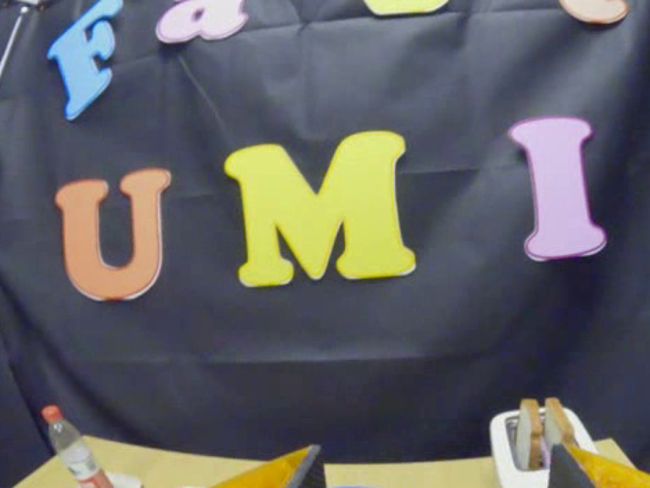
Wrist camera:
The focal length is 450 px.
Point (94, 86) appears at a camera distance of 0.92 m.
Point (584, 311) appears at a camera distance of 0.74 m.
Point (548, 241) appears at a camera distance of 0.75 m.
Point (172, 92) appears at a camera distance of 0.89 m.
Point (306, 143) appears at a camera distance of 0.84 m.
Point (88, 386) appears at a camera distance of 0.93 m.
